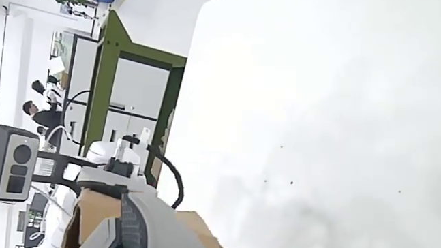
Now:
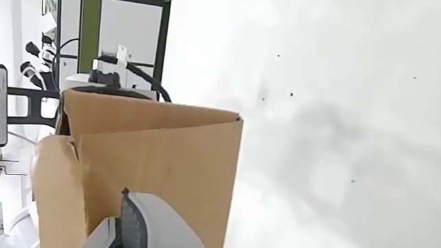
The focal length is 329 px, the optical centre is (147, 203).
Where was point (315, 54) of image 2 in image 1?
[313, 155]
